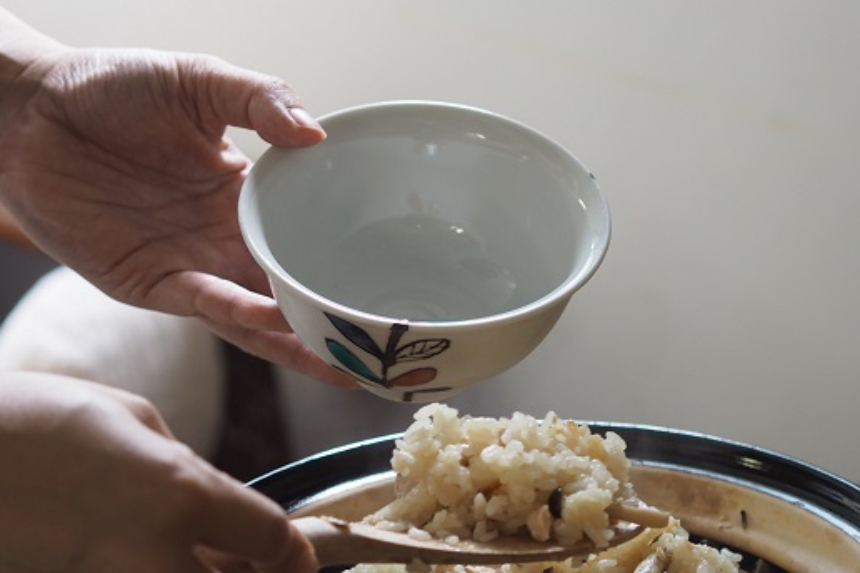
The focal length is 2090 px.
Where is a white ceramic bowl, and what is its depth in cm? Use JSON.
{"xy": [422, 242], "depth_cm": 79.7}
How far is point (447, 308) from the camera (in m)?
0.784
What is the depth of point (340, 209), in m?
0.787
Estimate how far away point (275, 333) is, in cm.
84.8
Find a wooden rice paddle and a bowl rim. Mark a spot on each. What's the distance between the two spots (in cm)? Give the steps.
Wooden rice paddle: at (465, 550), depth ≈ 69.2 cm
Bowl rim: at (449, 327), depth ≈ 69.0 cm
Offset across the image ≈ 7.4 cm
Depth offset = 69.2 - 69.0 = 0.2 cm
Distance = √(offset across the image² + depth offset²) = √(7.4² + 0.2²) = 7.4 cm
